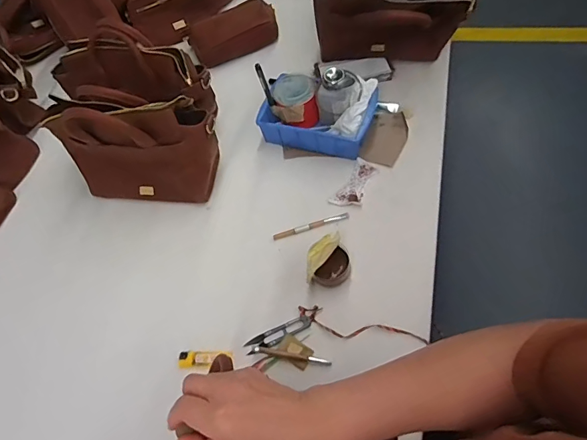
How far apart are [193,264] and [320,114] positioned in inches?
14.11

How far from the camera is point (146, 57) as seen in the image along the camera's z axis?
683mm

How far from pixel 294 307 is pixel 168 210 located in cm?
29.8

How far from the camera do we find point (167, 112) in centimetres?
61.3

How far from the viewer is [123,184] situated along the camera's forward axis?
759mm

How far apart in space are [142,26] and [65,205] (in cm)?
47.6

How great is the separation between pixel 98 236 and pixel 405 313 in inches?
22.28

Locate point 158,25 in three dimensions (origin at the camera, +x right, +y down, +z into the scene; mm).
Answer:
(-327, -469, 973)

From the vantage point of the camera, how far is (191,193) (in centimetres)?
73.7

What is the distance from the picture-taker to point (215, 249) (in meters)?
0.743

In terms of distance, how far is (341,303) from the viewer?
0.641m

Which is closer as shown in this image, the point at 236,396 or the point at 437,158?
the point at 236,396

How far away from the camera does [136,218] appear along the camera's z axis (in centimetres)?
77.9

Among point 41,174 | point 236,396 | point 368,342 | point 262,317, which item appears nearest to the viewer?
point 236,396

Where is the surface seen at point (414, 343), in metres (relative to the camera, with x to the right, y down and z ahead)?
(0.166, 0.169, 0.602)

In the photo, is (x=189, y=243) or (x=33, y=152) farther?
(x=33, y=152)

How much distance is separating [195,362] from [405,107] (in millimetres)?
578

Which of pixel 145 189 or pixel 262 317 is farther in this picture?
pixel 145 189

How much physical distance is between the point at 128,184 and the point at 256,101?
309mm

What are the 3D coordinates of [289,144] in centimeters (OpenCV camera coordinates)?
(-0.9, -14.4, 78.8)

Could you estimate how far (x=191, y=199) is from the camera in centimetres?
74.3

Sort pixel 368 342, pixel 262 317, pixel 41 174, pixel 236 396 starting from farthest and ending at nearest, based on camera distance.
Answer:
pixel 41 174 > pixel 262 317 > pixel 368 342 > pixel 236 396

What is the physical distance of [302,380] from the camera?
1.964ft
